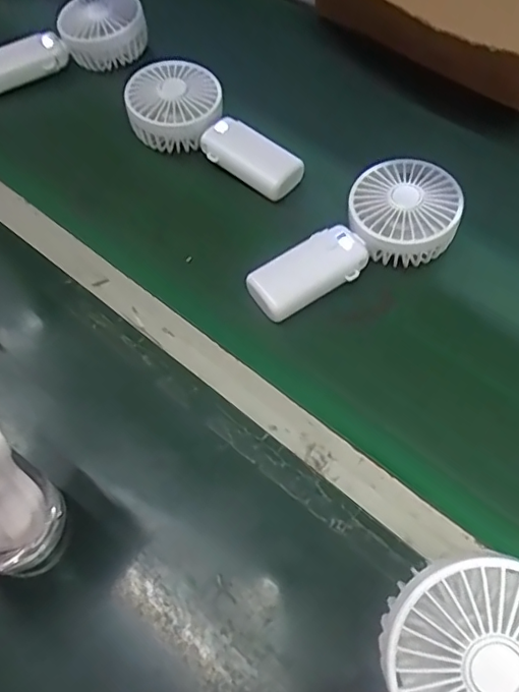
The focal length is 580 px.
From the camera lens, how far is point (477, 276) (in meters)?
0.474

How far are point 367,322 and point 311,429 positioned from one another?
0.366ft

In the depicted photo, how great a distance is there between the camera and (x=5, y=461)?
26.7cm

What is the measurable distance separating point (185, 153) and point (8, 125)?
0.808 ft

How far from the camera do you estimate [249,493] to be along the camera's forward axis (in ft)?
1.234

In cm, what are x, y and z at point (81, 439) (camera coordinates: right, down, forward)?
(-11.9, 6.3, 39.2)

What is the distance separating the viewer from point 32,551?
34.1 cm

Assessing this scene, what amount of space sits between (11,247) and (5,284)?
0.119 ft

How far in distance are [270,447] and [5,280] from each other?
30.6cm

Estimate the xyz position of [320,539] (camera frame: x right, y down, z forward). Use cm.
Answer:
(3.8, 12.1, 36.1)

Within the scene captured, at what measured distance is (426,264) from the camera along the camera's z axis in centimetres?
47.4

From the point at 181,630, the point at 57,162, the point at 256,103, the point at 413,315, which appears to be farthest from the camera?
the point at 57,162

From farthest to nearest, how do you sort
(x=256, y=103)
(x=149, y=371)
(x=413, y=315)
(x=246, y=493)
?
(x=256, y=103), (x=413, y=315), (x=149, y=371), (x=246, y=493)

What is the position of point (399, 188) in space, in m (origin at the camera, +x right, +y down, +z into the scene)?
(0.112, -0.126, 0.470)

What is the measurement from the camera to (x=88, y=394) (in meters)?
0.416

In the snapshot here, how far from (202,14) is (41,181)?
0.297 meters

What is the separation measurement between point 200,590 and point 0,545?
12.0 centimetres

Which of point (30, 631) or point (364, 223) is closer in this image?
point (30, 631)

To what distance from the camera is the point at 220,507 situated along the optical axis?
0.372 metres

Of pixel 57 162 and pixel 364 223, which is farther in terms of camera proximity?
pixel 57 162

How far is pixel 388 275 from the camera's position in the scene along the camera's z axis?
0.468m

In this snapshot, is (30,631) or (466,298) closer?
(30,631)

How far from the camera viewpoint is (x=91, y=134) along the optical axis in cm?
79.0
